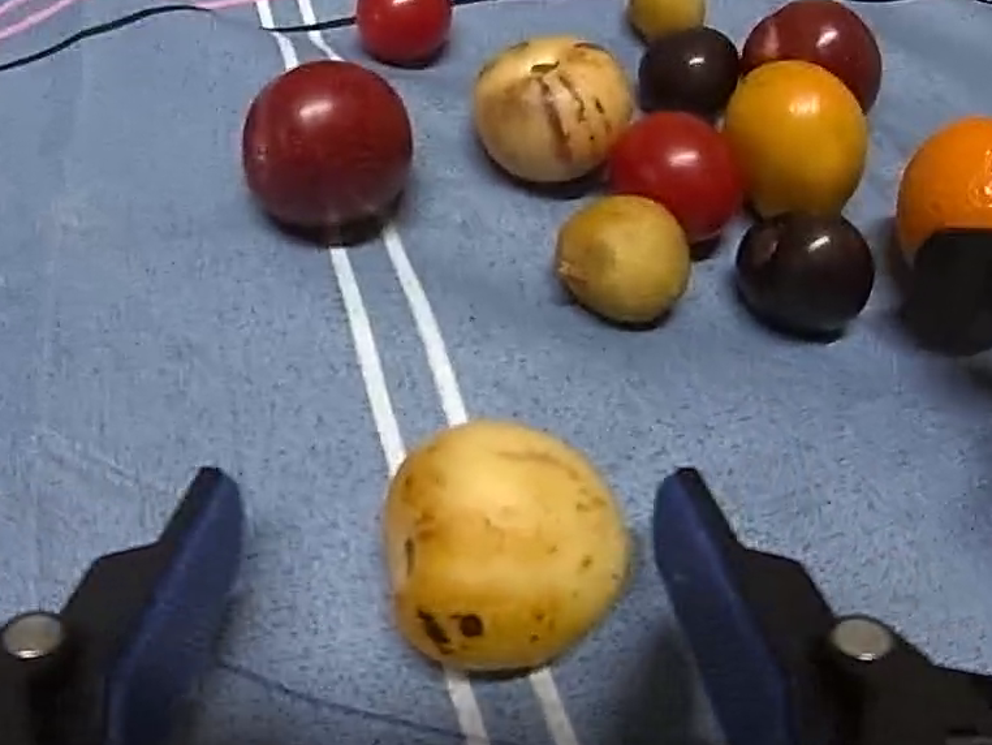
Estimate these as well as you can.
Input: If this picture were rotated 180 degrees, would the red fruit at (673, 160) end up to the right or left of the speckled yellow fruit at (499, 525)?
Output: Left
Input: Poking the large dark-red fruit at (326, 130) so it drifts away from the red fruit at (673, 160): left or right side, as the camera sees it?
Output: Right
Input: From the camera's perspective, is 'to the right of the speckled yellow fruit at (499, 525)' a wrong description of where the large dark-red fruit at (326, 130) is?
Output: Yes
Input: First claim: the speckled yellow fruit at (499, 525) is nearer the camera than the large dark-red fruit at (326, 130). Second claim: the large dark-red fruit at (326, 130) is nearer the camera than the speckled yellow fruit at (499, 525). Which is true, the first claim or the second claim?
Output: The first claim
